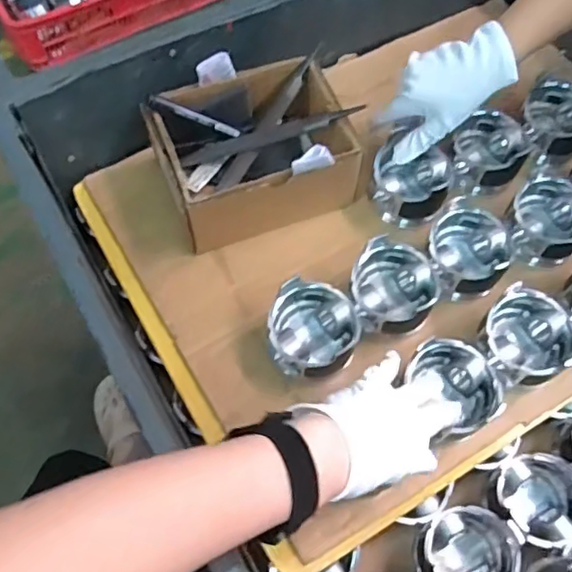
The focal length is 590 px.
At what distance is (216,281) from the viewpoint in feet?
2.078

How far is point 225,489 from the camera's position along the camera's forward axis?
0.302 metres

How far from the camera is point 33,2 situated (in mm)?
1475

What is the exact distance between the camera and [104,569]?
0.797ft

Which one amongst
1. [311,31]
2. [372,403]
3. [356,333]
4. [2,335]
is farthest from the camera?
[2,335]

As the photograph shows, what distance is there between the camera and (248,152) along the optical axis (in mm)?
654

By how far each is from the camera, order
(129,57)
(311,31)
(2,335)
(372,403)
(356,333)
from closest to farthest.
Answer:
(372,403) < (356,333) < (129,57) < (311,31) < (2,335)

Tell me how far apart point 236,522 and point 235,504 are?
12 millimetres

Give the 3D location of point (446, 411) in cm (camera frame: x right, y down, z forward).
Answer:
(13.5, 10.6, 49.2)

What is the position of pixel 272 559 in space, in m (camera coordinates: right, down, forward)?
(-0.012, 0.243, 0.517)

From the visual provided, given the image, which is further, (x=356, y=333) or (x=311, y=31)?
(x=311, y=31)

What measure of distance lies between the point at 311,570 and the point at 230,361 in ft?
0.691

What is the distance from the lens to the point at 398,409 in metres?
0.448

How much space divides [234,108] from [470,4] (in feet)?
1.381

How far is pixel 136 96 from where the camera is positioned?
642mm

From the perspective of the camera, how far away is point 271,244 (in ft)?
2.157

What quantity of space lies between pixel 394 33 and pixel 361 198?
27.8 centimetres

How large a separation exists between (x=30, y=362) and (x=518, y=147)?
987mm

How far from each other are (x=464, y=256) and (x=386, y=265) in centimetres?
9.2

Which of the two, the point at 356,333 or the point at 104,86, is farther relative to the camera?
the point at 104,86

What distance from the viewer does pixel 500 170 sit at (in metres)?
0.648

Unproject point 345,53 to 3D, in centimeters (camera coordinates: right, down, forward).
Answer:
(7.9, -30.6, 78.2)

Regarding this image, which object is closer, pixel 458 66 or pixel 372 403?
pixel 372 403
